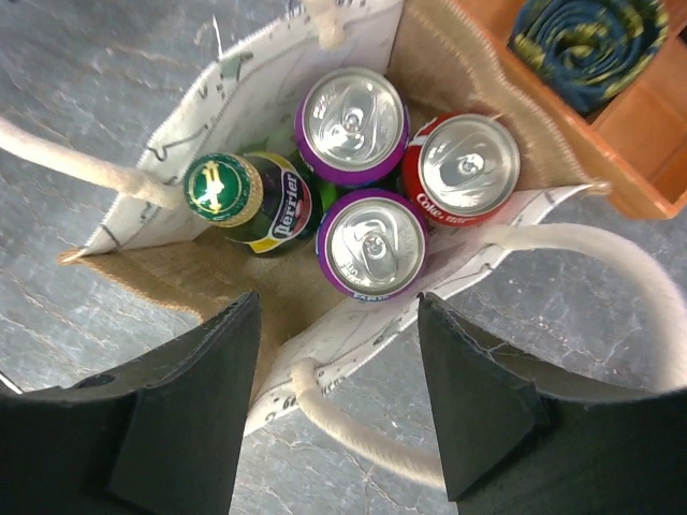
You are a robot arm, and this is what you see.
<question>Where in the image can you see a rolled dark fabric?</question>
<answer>(585, 39)</answer>
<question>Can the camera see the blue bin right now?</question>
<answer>Nope</answer>
